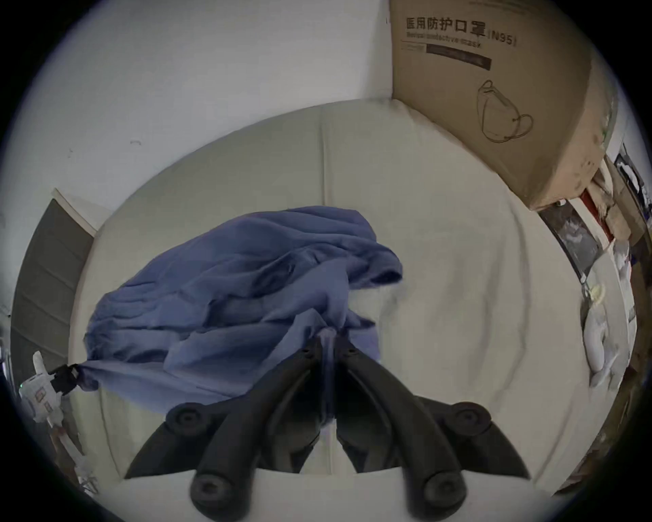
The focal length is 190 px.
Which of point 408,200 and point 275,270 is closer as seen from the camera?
point 275,270

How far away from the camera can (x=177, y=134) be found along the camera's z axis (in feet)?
1.389

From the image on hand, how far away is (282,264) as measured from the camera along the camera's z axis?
0.186 meters

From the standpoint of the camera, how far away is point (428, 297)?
0.172 metres

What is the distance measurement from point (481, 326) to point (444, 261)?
0.271 ft

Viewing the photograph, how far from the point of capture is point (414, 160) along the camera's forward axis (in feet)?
0.918

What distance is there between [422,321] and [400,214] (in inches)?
5.12

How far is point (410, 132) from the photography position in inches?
13.14

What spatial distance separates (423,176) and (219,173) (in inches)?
15.65

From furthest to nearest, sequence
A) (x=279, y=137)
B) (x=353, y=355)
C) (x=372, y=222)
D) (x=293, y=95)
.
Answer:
(x=293, y=95), (x=279, y=137), (x=372, y=222), (x=353, y=355)

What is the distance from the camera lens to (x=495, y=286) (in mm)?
163

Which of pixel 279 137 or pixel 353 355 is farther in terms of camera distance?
pixel 279 137

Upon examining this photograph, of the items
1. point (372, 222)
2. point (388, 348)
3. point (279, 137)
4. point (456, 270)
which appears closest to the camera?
point (388, 348)

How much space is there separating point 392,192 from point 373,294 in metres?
0.148

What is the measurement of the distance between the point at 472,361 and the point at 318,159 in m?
0.358

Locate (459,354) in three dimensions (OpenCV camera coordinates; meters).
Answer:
(0.126, 0.088, 0.140)

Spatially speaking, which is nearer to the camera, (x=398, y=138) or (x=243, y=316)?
(x=243, y=316)

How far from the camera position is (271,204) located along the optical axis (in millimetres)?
266

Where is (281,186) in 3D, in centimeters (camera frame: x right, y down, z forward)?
(-6.9, -11.7, 28.3)

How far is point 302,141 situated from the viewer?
0.353 meters

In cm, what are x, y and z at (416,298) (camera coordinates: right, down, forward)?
(8.9, 3.7, 17.4)

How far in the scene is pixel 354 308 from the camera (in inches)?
7.06

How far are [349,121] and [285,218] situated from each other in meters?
0.357
